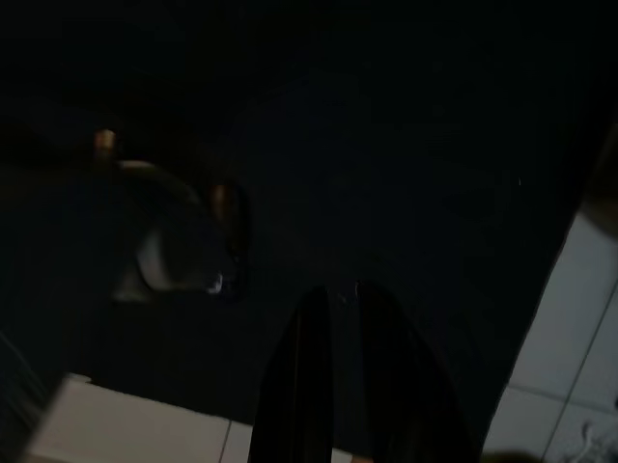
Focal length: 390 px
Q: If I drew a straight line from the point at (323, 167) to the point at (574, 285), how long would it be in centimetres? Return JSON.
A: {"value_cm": 44.3}
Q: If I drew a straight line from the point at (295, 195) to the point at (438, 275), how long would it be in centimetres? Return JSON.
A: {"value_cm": 25.5}
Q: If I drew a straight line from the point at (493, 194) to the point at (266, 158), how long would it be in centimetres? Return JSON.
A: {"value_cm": 35.4}
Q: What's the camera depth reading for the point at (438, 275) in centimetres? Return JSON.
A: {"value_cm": 60.8}
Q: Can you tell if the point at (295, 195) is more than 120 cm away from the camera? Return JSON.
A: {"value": false}
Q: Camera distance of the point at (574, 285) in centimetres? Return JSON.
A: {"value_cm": 62.0}
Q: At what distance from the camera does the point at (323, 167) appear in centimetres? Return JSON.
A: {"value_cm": 59.7}
